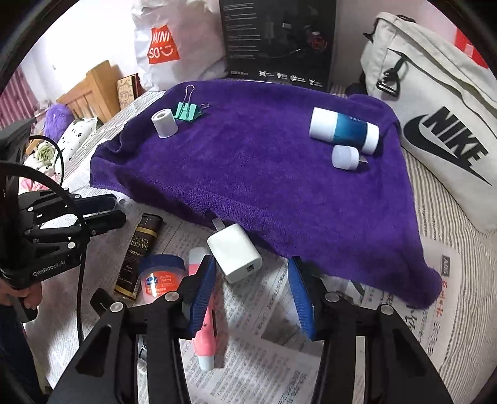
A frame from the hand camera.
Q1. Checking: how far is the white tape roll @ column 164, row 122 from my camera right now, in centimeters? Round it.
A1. 20 cm

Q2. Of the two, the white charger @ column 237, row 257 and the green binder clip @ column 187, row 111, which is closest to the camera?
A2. The white charger

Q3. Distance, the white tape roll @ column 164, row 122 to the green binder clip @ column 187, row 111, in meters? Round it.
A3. 0.04 m

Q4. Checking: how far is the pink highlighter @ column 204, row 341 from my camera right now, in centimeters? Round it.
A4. 10 cm

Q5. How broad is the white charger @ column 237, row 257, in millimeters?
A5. 24 mm

